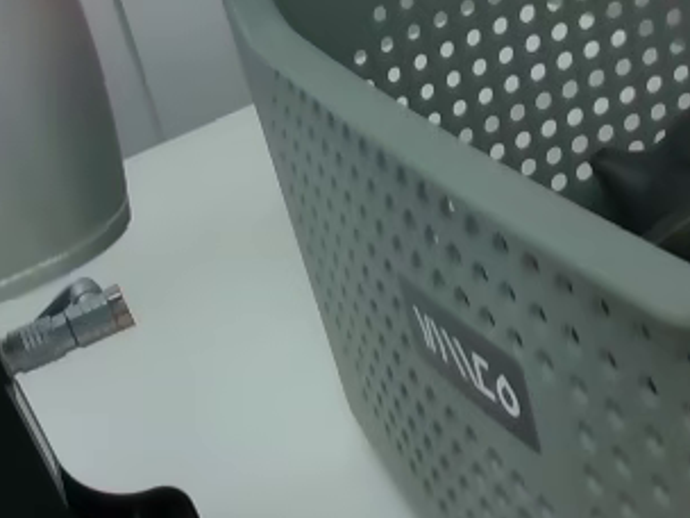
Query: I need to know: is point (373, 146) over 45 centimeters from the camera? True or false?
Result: False
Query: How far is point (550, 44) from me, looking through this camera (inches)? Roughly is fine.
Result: 18
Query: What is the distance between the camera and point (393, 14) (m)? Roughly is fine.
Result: 0.44
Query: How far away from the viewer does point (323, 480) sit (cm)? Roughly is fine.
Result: 44
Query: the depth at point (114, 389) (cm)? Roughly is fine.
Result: 51
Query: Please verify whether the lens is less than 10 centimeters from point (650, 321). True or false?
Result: False
